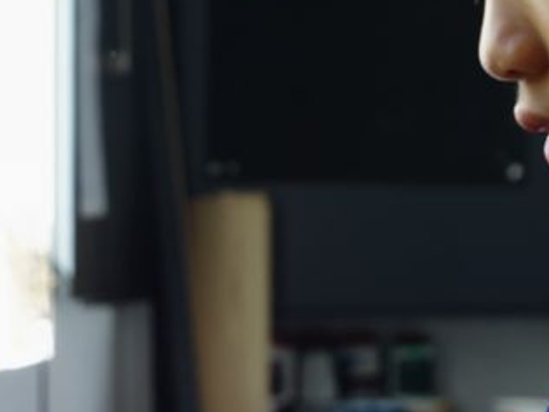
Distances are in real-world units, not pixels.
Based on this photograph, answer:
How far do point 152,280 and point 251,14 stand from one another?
1.68ft

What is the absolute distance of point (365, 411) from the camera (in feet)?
12.6

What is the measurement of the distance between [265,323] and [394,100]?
47 centimetres

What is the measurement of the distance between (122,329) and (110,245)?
0.21 metres

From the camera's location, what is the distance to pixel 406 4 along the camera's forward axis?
3.89 metres

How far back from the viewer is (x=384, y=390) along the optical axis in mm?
4034

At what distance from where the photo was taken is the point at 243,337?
12.4 feet

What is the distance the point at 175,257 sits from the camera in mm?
3669

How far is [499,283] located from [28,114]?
115 centimetres

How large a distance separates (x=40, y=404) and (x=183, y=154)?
998 mm

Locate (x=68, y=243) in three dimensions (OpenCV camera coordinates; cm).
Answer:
(-30, 5, 313)

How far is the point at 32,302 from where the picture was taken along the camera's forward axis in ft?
9.93

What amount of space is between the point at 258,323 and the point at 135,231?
0.96 feet

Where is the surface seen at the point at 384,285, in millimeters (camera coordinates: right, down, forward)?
(197, 143, 3922)

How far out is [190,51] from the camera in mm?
3883

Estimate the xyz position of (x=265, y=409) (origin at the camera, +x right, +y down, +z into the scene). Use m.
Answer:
(-0.02, 0.35, 3.76)

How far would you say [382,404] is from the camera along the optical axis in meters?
3.85

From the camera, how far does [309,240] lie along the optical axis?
391 centimetres
